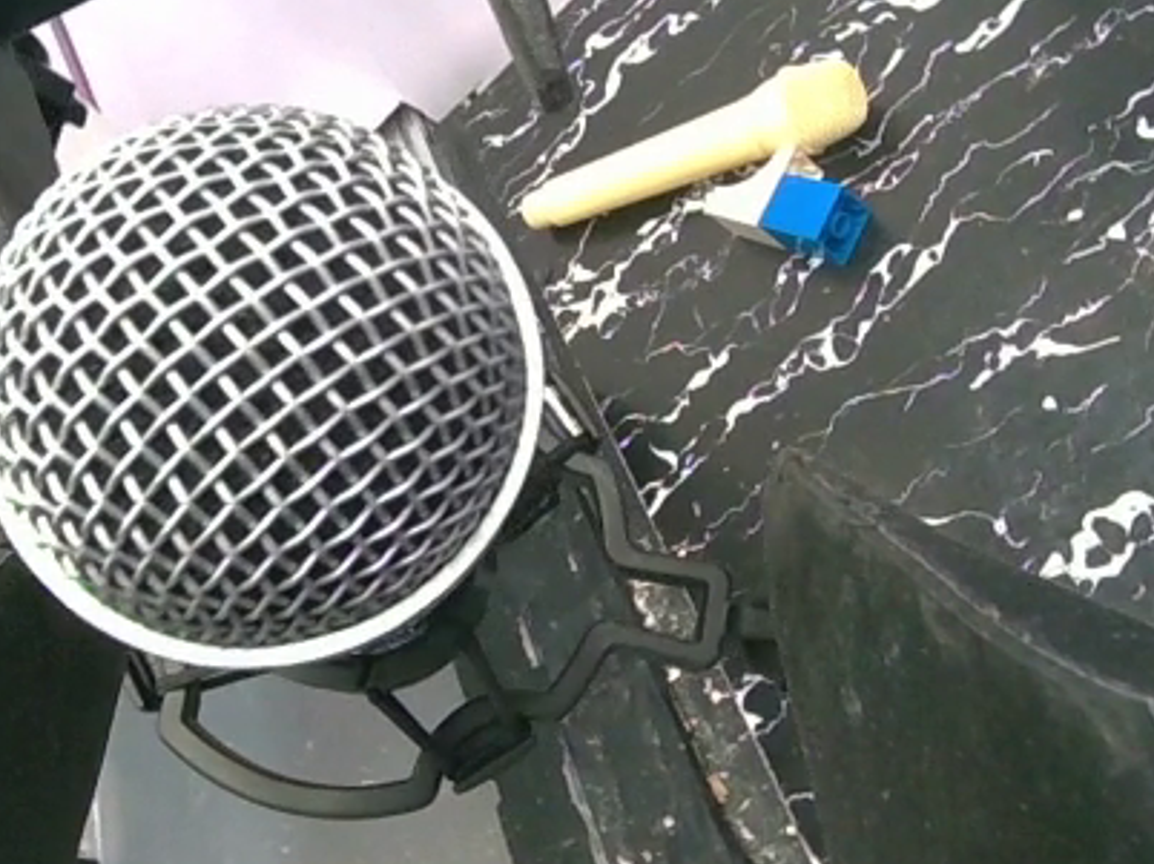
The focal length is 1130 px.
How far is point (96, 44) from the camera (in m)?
0.83
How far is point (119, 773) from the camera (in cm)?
87.7
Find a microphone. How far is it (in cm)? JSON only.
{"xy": [256, 345], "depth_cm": 9.0}
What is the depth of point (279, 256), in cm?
9.2
